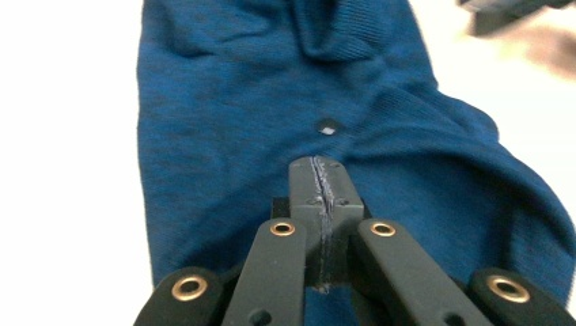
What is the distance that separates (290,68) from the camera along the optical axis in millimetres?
189

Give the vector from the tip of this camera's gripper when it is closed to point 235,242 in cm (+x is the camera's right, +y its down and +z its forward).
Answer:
(-3.2, 2.7, 1.2)

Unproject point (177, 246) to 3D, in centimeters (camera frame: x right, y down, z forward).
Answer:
(-4.4, 3.4, 11.8)

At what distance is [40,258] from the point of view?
13.9cm

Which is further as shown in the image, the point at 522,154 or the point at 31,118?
the point at 522,154

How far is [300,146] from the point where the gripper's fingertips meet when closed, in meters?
0.055

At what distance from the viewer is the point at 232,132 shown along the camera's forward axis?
0.165 m

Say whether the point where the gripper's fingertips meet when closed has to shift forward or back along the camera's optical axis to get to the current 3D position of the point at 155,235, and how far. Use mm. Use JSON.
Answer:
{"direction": "forward", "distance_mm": 20}

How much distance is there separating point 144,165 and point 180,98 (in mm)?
44

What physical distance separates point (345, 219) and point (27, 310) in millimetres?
151

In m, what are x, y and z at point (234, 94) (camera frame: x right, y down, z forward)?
(-0.031, -0.041, 0.177)

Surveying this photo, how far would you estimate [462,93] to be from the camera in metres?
0.216

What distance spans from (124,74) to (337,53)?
13.7 centimetres

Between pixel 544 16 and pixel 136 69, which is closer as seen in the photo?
pixel 136 69

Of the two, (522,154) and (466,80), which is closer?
(522,154)

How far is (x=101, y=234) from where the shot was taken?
0.483ft

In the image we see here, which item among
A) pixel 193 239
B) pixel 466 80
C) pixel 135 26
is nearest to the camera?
pixel 193 239

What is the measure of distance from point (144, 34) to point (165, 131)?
85 millimetres

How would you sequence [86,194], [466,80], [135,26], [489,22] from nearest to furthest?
1. [86,194]
2. [489,22]
3. [135,26]
4. [466,80]

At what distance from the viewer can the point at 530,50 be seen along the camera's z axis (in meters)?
0.245

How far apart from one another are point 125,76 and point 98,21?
5.2 centimetres

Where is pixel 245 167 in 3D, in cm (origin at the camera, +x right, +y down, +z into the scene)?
(-2.2, 0.3, 15.4)

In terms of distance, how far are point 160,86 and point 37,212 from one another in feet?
0.299

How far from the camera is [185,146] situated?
154mm

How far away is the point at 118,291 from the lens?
13.8 cm

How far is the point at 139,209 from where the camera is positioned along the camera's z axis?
15.4 cm

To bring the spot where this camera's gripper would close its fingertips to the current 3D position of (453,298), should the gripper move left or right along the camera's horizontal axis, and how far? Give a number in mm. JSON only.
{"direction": "right", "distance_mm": 18}
